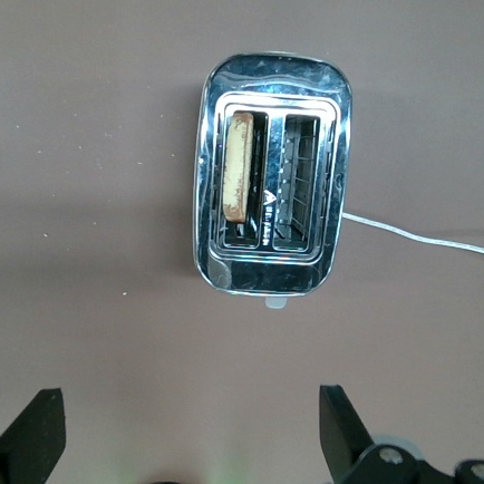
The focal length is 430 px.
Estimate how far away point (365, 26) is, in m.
0.57
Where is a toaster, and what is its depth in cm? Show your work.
Location: (274, 118)
Edge pixels: (261, 294), (280, 53)
Size in pixels = √((280 - 261)² + (294 - 53)²) = 242 px
Actual size ≈ 24.2 cm
Distance = focal length × actual size / size in pixels = 430 × 24.2 / 242 = 43.0 cm
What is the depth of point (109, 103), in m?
0.58
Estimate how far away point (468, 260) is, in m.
0.64
